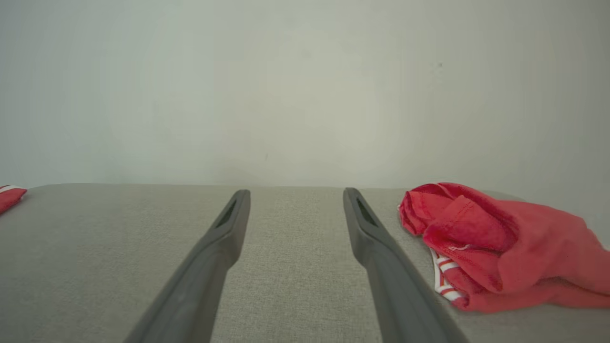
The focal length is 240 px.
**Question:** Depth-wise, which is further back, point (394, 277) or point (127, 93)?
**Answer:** point (127, 93)

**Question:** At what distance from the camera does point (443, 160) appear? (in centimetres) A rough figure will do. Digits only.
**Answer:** 54

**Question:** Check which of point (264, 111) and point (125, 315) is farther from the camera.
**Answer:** point (264, 111)

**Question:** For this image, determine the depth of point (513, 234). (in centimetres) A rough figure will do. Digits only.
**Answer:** 21

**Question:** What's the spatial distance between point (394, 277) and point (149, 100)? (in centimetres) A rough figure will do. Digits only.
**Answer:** 67

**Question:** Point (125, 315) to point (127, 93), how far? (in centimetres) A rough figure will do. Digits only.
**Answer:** 55

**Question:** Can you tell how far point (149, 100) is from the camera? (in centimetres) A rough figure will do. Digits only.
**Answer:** 56

